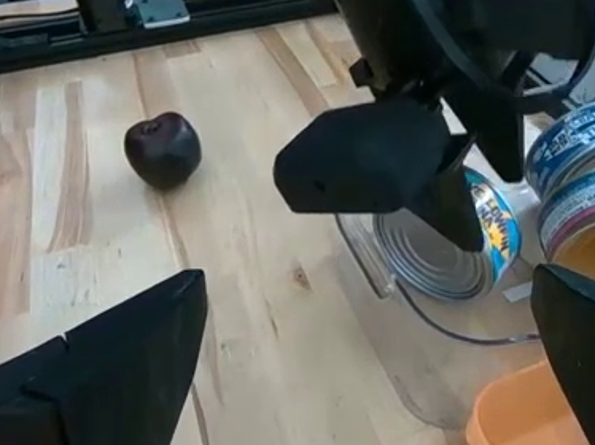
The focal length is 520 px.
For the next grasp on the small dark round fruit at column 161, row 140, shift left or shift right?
left
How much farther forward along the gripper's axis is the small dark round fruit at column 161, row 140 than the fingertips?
27.9 cm
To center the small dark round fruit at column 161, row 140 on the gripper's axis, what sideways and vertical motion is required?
left: 13.8 cm, down: 3.2 cm
